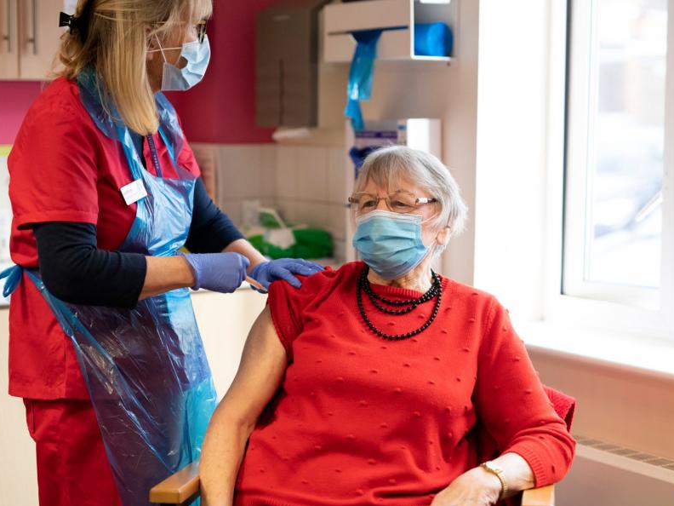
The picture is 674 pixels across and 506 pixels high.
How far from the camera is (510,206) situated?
307 cm

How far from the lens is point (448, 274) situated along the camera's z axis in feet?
10.3

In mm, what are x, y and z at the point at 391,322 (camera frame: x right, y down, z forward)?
(106, 134, 2108)

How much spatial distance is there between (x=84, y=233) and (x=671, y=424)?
1.40m

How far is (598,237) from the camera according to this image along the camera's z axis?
3.06 m

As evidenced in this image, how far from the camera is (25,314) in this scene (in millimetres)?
2098

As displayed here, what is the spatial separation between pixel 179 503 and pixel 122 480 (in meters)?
0.26

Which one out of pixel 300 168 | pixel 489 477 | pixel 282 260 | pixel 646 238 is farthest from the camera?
pixel 300 168

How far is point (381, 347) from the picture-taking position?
2067 millimetres

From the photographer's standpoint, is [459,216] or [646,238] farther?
[646,238]

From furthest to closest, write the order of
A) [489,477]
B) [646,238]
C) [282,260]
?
[646,238] > [282,260] > [489,477]

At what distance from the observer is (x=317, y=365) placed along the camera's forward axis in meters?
2.07

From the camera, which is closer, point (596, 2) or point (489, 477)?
point (489, 477)

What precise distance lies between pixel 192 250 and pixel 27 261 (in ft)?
1.45

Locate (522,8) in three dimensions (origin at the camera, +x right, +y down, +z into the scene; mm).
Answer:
(512, -671, 3037)

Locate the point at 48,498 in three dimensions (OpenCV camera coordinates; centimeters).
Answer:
(-56, 47, 208)

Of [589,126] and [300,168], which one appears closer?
[589,126]

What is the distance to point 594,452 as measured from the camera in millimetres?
2515

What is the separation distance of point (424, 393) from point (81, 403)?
2.15ft

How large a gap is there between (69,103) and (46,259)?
29 centimetres

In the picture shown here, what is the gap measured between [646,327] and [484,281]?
1.48 feet

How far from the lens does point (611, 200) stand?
3.01 m

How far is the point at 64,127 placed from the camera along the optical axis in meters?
1.95
